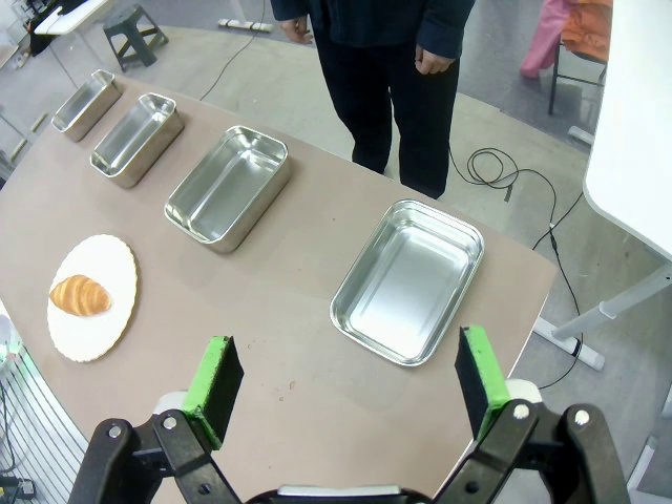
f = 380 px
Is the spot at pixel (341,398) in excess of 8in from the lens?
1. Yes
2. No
1
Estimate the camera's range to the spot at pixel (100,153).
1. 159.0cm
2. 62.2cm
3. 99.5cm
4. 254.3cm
2
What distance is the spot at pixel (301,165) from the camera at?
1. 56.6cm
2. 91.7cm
1
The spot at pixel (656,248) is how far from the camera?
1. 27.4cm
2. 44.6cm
2
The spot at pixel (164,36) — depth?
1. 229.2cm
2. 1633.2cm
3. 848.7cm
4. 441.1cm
1
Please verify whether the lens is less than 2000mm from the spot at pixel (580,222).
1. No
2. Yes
2
